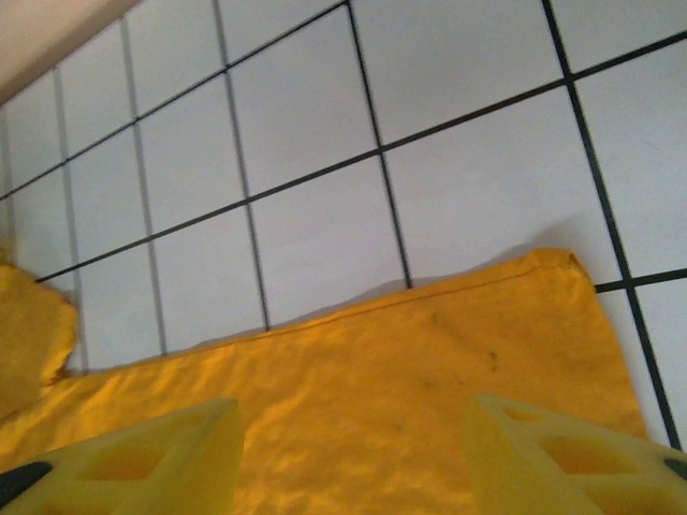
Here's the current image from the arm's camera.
With the gripper at the image centre, which of its sides is less likely to bump the mustard fabric at pixel (37, 319), right or left?
A) left
B) right
Answer:
B
Which way should the gripper drift, left or right, to bump into the mustard fabric at pixel (37, 319)?
A) right
B) left
Answer:
B
